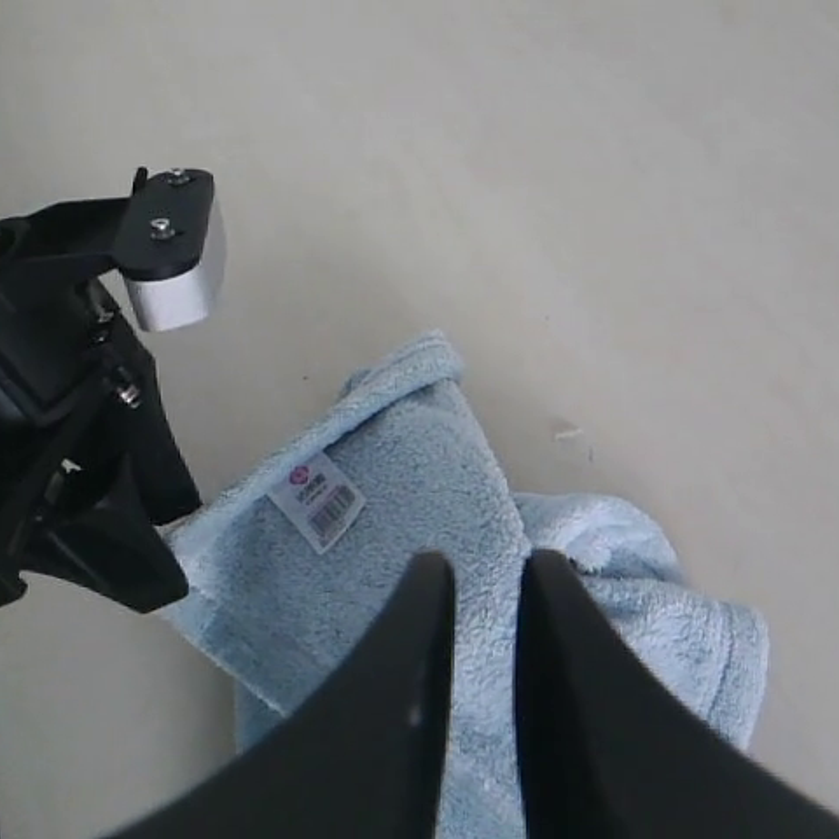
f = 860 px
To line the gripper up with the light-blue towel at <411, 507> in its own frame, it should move 3.1 cm to the left and 9.8 cm down.
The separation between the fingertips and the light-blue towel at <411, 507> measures 23.3 cm.
